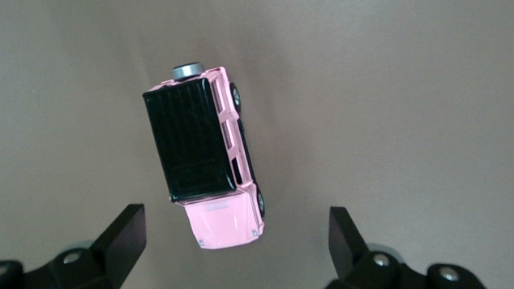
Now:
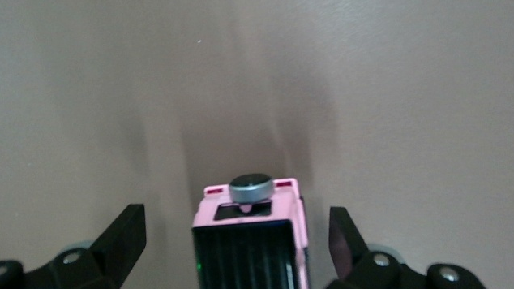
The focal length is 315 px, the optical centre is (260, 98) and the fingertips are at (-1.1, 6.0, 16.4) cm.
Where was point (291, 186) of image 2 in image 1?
[219, 71]
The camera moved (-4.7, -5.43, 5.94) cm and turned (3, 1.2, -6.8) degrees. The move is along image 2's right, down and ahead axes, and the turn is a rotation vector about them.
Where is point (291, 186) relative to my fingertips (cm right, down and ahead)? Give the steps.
Same point in image 1: (219, 71)
Lens distortion: small
With the camera's turn undone = (219, 71) rotated by (-3, -1.2, 6.8) degrees = (215, 82)
Parallax in y = 82 - 186 = -104 px
Pixels from centre = 82 - 98 = -16 px
Depth = (focal length * move down - pixels from centre * move ahead) / parallax = (315 * (-5.43) - (-16) * 5.94) / (-104) = (-1710.45 - (-95.04)) / (-104) = -1615.41 / (-104) = 15.5 cm
Right of the camera = (x - centre x) * depth / focal length = (291 - 260) * 15.5 / 315 = 1.5 cm
Down from the camera = (y - centre y) * depth / focal length = (186 - 98) * 15.5 / 315 = 4.3 cm
From the fingertips = (right, down, depth) - fingertips = (1.5, 4.3, 15.5) - (-1.1, 6.0, 16.4) = (2.6, -1.7, -0.9) cm
Between the fingers? maybe
